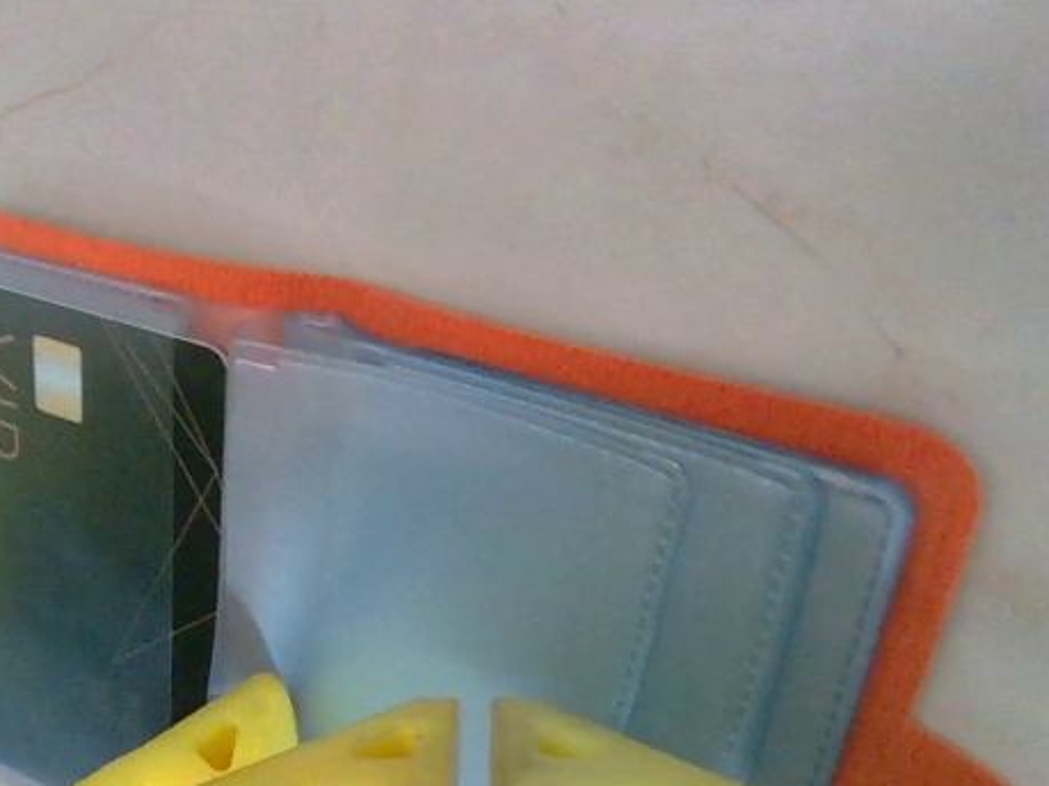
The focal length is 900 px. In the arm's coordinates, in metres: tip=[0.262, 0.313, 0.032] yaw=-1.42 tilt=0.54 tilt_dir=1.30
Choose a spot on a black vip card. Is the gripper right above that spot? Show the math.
Black vip card: at (81, 560)
Where the gripper would land: (519, 693)
Offset right in the picture ≈ -0.067 m
Offset up in the picture ≈ 0.004 m
Picture right, in the arm's axes = (cos(yaw), sin(yaw)) = (cos(-1.42), sin(-1.42)) = (0.150, -0.989)
Picture up, in the arm's axes = (-sin(yaw), cos(yaw)) = (0.989, 0.150)
Move = offset right · picture right + offset up · picture up = -0.067 · (0.150, -0.989) + 0.004 · (0.989, 0.150) = (-0.006, 0.067) m
Goal = tip + move = (0.262, 0.313) + (-0.006, 0.067) = (0.256, 0.380) m
Length of the move = √((-0.006)² + 0.067²) = 0.067 m
Lined up (within 0.02 m)? 0.067 ≥ 0.02, so no
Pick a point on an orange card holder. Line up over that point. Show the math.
Orange card holder: at (935, 629)
Where the gripper would land: (519, 693)
Offset right in the picture ≈ 0.041 m
Offset up in the picture ≈ 0.016 m
Picture right, in the arm's axes = (cos(yaw), sin(yaw)) = (cos(-1.42), sin(-1.42)) = (0.150, -0.989)
Picture up, in the arm's axes = (-sin(yaw), cos(yaw)) = (0.989, 0.150)
Move = offset right · picture right + offset up · picture up = 0.041 · (0.150, -0.989) + 0.016 · (0.989, 0.150) = (0.022, -0.038) m
Goal = tip + move = (0.262, 0.313) + (0.022, -0.038) = (0.284, 0.275) m
Length of the move = √(0.022² + (-0.038)²) = 0.044 m
Lined up before the move (within 0.02 m)? 0.044 ≥ 0.02, so no
